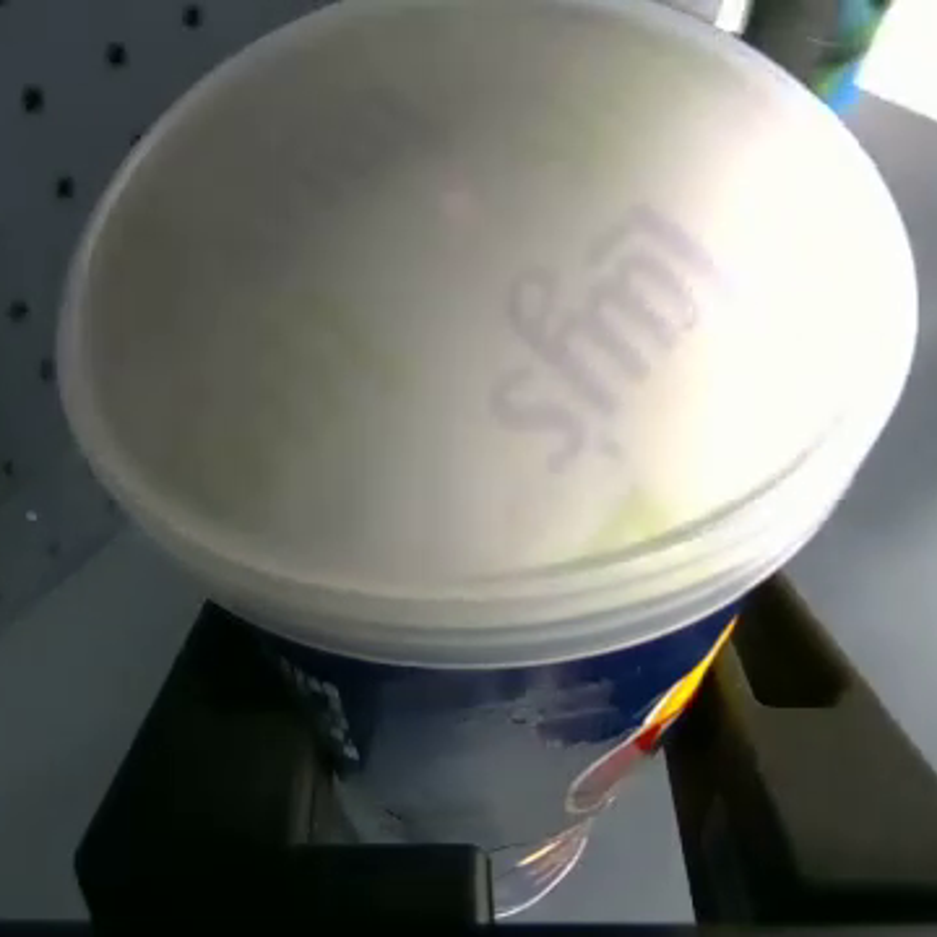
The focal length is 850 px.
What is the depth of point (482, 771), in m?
0.082
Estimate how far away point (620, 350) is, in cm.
6.4
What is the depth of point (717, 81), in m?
0.074
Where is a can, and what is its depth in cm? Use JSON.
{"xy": [485, 339], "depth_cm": 6.4}
